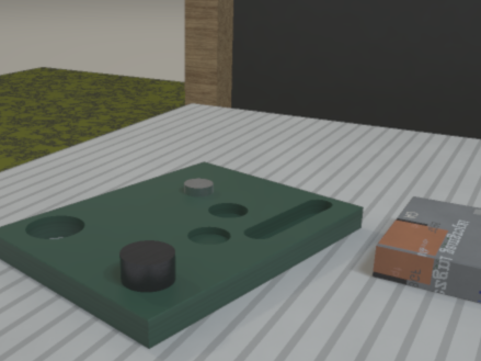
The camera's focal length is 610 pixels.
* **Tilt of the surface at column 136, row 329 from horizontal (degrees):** 90°
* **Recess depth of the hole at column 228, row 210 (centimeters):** 0.8 cm
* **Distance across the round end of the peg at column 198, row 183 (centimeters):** 2.1 cm
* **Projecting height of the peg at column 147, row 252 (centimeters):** 1.6 cm
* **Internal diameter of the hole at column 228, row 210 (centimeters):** 2.7 cm
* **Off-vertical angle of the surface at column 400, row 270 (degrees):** 0°
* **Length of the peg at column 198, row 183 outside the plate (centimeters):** 0.7 cm
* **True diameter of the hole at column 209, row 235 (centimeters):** 2.7 cm
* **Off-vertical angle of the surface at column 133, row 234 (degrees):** 90°
